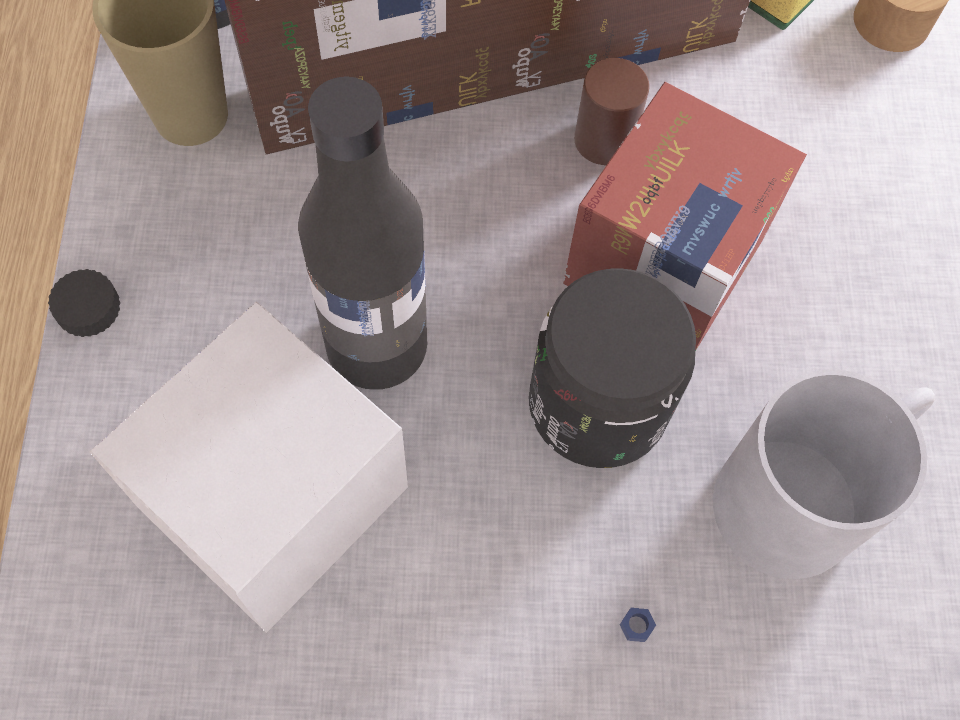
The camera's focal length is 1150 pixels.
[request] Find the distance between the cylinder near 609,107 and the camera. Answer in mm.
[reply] 678 millimetres
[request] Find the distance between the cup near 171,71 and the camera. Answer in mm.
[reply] 649 millimetres
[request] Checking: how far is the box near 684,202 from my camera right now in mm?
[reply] 613 millimetres
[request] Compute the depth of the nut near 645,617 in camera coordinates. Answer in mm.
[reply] 609 millimetres
